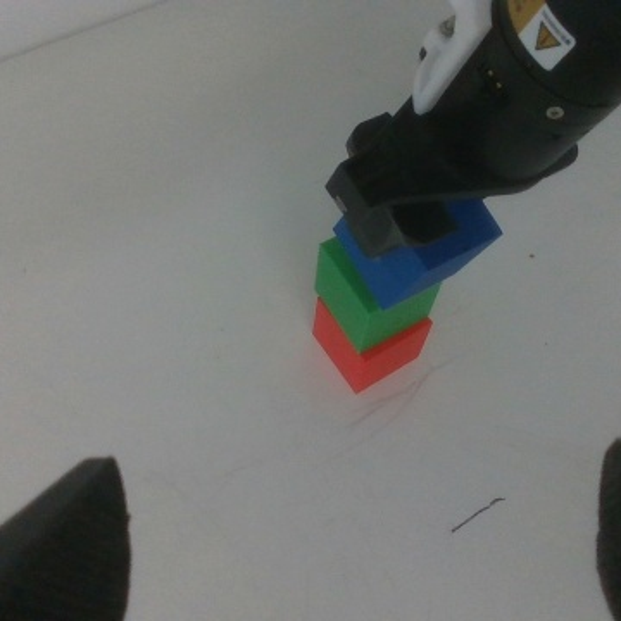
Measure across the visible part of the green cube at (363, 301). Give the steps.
Real size ≈ 6.0 cm
Opposite edges: (316, 281), (412, 323)
Size in the image = sqrt((412 - 316)^2 + (323 - 281)^2) = 105 px
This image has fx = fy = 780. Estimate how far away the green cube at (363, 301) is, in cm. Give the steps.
Depth = focal length * real size / size in the image = 780 * 6.0 / 105 = 44.6 cm
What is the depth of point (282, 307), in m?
0.523
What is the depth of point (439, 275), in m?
0.380
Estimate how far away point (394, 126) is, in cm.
31.4
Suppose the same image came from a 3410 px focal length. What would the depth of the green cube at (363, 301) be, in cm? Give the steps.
Depth = focal length * real size / size in the image = 3410 * 6.0 / 105 = 194.9 cm
